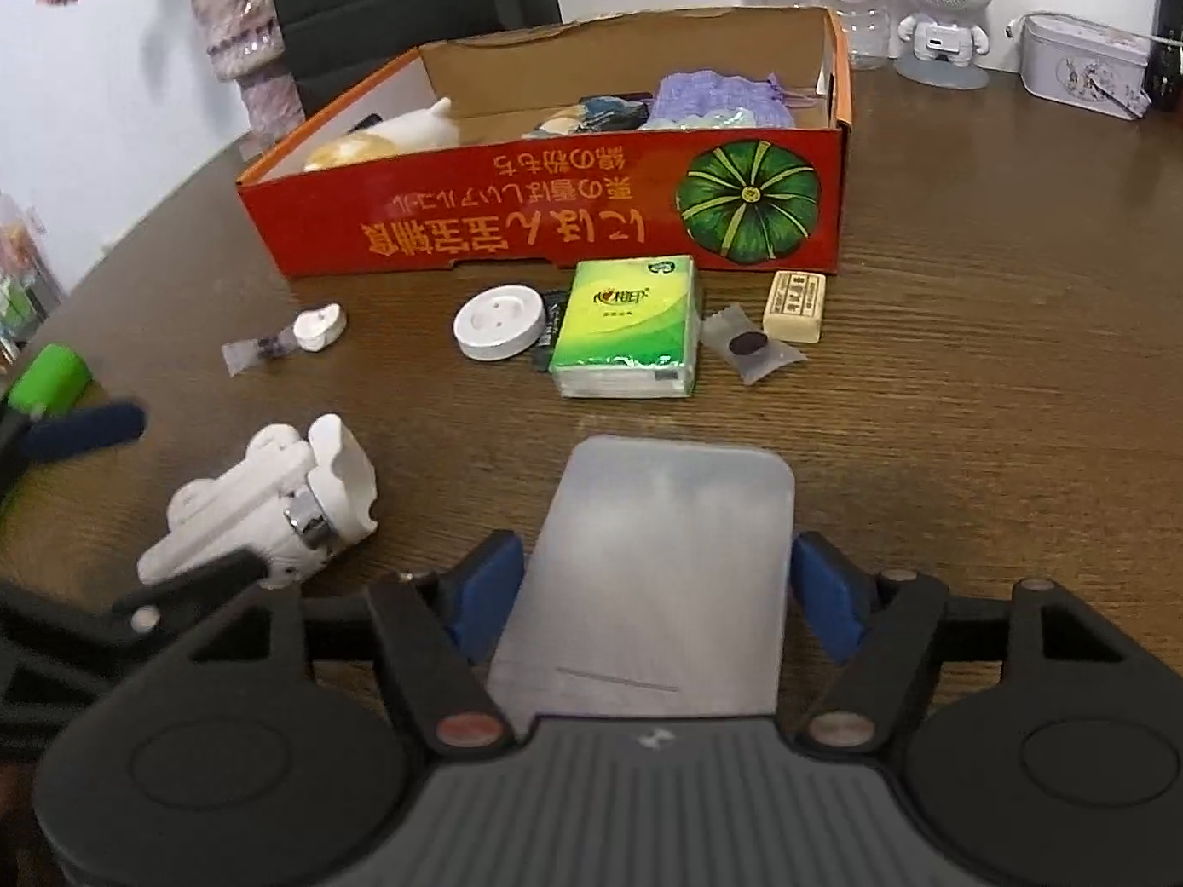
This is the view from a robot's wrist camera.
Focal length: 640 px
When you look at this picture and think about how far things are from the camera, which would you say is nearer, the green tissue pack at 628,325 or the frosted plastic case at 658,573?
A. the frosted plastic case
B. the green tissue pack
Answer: A. the frosted plastic case
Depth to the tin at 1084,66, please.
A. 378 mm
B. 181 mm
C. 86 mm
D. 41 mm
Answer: A. 378 mm
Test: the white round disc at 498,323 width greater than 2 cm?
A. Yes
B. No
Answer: A. Yes
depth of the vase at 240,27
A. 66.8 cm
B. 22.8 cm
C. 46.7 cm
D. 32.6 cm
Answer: C. 46.7 cm
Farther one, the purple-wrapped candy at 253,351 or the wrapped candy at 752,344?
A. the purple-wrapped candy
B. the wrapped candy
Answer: A. the purple-wrapped candy
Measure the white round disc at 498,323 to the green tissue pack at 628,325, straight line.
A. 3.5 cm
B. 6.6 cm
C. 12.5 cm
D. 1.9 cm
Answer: B. 6.6 cm
